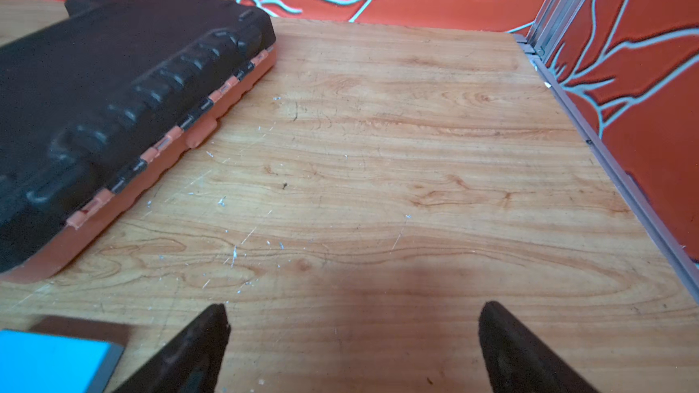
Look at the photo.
distance gripper fingertips→the blue block at x=36, y=371?
0.162m.
